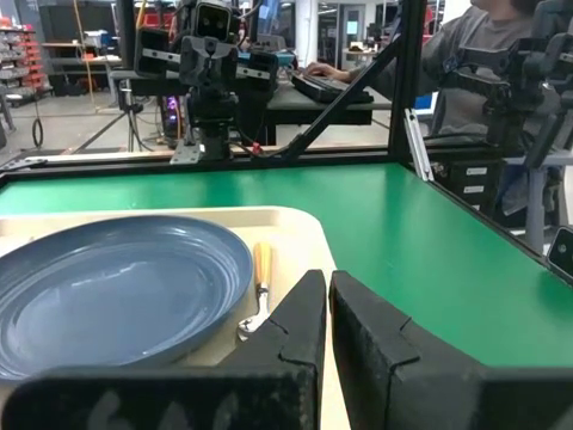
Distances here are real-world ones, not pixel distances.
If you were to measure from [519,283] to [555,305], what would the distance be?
3.6cm

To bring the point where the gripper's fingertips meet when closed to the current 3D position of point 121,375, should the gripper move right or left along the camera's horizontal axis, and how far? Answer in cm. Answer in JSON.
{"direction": "left", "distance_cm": 2.7}

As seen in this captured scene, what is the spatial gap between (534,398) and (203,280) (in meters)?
0.325

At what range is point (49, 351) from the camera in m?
0.275

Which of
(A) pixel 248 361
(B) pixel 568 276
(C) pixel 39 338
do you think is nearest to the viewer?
(A) pixel 248 361

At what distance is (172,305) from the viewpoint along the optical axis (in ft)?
1.035

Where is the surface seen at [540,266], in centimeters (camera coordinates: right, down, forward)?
(26.0, 5.3, 38.8)

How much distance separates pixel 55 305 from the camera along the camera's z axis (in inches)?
12.48

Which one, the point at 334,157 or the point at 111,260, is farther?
the point at 334,157

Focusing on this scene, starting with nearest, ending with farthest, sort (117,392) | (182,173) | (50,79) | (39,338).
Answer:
1. (117,392)
2. (39,338)
3. (182,173)
4. (50,79)

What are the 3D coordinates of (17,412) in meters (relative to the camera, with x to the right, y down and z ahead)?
(-0.025, 0.019, 0.036)

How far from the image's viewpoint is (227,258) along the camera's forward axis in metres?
0.368

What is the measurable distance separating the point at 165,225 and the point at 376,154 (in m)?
0.410

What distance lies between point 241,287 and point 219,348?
51 mm

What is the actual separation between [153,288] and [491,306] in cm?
29.7

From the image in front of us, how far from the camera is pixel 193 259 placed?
36.8cm

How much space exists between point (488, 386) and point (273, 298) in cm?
30.1

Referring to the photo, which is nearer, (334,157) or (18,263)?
(18,263)

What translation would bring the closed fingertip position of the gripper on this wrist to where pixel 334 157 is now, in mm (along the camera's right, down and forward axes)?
(72, -120, 561)

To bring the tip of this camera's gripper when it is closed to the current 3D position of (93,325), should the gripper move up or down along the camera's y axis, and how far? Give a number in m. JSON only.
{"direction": "down", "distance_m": 0.065}

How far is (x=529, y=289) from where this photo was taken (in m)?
0.357

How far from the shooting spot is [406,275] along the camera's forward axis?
0.386 m

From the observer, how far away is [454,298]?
1.148 feet

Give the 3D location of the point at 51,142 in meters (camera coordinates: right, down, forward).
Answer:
(-1.822, -0.562, 3.014)

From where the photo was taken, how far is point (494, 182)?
0.865 m

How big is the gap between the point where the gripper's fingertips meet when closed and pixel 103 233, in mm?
358

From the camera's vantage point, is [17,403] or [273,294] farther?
[273,294]
